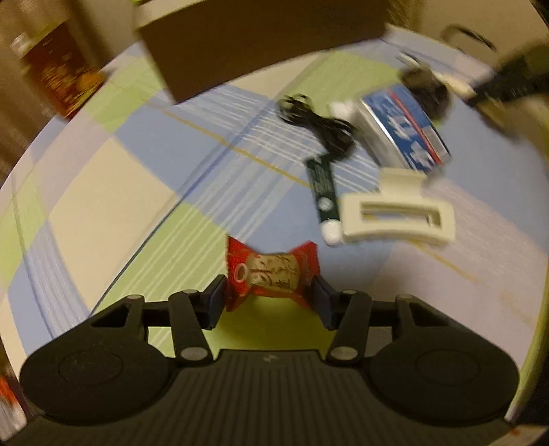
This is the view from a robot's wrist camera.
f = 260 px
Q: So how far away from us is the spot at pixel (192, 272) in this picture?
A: It's 19.3 cm away.
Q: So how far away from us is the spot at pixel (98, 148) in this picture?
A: It's 27.8 cm away.
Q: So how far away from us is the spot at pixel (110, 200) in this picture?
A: It's 23.6 cm away.
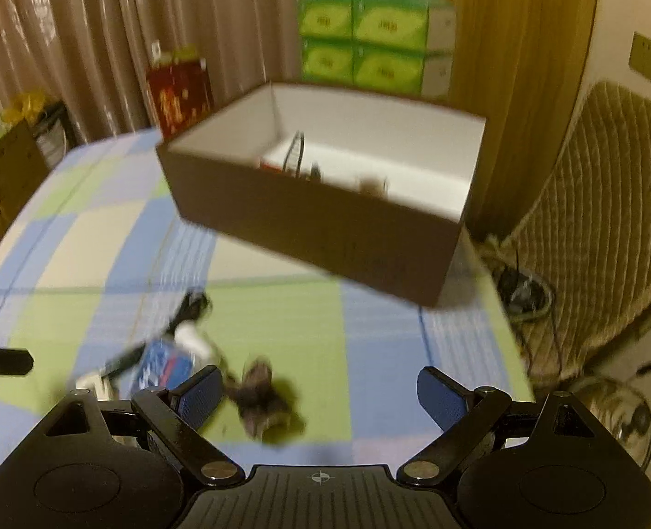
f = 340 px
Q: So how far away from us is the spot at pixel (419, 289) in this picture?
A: It's 31.0 cm away.
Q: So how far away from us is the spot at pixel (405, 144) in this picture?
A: It's 46.9 cm away.
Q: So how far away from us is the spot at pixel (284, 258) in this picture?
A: It's 38.0 cm away.
